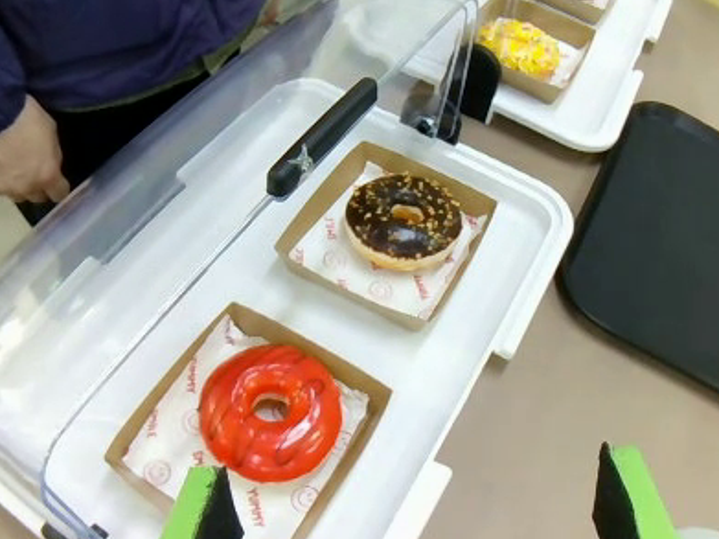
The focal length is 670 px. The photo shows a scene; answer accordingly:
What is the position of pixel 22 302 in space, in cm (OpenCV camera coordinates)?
(-24.3, 2.4, 43.9)

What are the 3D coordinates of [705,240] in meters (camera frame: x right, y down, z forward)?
(0.337, -0.029, 0.590)

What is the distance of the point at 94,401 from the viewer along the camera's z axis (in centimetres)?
43.5

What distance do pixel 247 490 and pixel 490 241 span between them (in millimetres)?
281

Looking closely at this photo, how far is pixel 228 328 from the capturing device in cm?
45.9

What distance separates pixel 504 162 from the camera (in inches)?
24.30

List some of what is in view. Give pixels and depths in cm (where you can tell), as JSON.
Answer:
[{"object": "glossy red-glazed ring donut", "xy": [269, 409]}, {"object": "large flat black plastic tray", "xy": [696, 252], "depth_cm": 57.8}]

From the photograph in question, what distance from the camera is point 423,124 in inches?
22.13

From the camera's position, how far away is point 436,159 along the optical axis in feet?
1.901

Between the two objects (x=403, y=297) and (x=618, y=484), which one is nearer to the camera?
(x=618, y=484)

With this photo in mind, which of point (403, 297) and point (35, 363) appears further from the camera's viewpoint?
point (403, 297)

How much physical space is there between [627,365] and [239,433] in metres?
0.304

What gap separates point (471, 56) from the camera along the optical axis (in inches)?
23.95

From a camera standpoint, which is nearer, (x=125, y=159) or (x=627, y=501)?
(x=627, y=501)

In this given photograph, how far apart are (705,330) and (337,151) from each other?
0.361 m

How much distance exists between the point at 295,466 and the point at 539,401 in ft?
0.625

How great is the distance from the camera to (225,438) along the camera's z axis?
390 millimetres

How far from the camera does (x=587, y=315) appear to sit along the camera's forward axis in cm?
51.2
